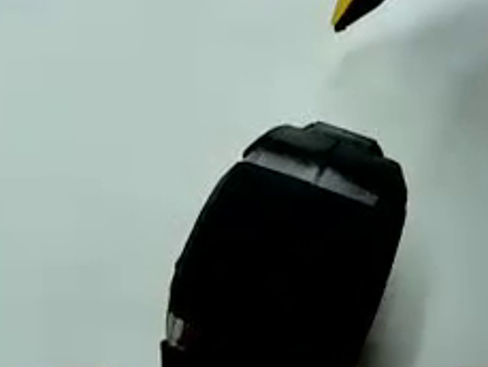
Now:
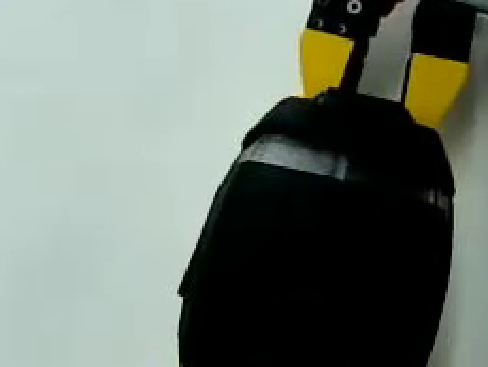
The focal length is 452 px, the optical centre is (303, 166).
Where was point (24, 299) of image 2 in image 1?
[41, 268]
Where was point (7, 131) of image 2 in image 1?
[54, 123]
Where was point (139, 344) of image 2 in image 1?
[136, 324]
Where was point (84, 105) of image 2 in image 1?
[128, 114]
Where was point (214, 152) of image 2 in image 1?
hidden
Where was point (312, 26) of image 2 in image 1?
moved
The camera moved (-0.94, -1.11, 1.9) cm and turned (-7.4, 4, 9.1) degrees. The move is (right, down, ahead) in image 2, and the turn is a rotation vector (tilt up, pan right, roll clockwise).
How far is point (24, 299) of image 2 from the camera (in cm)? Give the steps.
In image 1: (41, 268)
Lens distortion: too large to triangulate
Depth by eye: about 14.4 cm
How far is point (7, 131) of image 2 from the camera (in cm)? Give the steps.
In image 1: (54, 123)
Lens distortion: too large to triangulate
Depth by eye: about 18.9 cm
